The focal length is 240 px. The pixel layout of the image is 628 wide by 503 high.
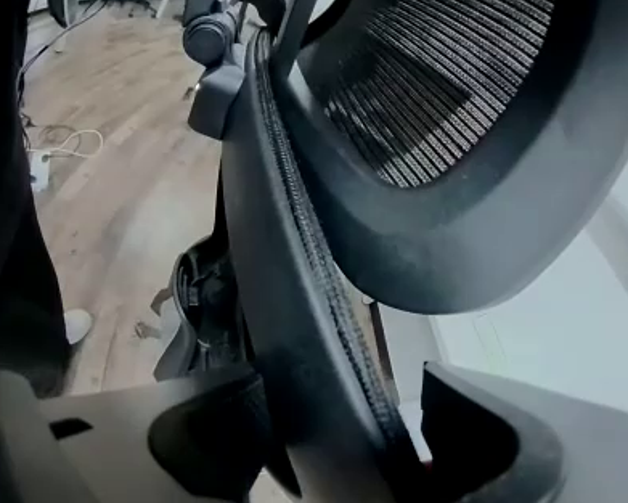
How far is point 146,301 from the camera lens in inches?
36.64

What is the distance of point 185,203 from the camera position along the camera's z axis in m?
1.312

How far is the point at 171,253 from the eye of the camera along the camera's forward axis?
1.112 m

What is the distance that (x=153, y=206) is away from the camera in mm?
1175

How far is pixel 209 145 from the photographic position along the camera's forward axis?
5.550 feet

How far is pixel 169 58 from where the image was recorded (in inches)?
78.42

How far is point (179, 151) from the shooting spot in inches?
58.12
